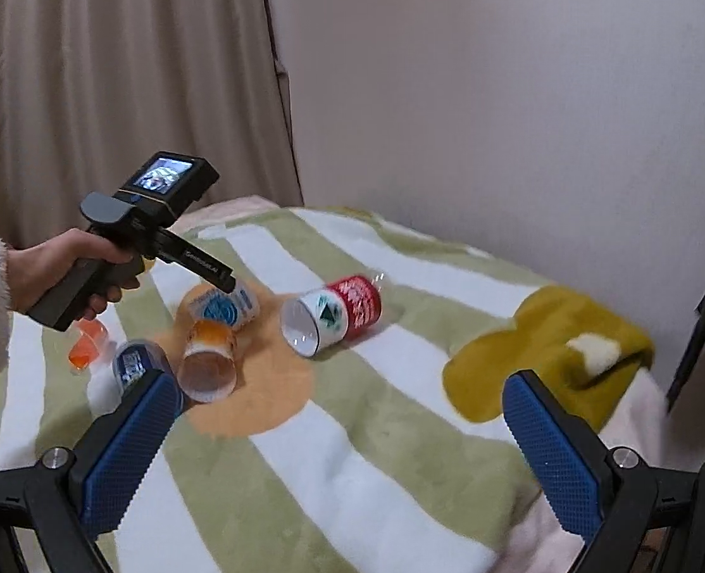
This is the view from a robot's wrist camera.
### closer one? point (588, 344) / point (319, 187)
point (588, 344)

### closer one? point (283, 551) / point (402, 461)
point (283, 551)

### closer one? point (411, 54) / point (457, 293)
point (457, 293)

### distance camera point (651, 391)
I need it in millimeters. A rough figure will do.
about 286 mm

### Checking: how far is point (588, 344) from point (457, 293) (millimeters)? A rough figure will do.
about 188 mm

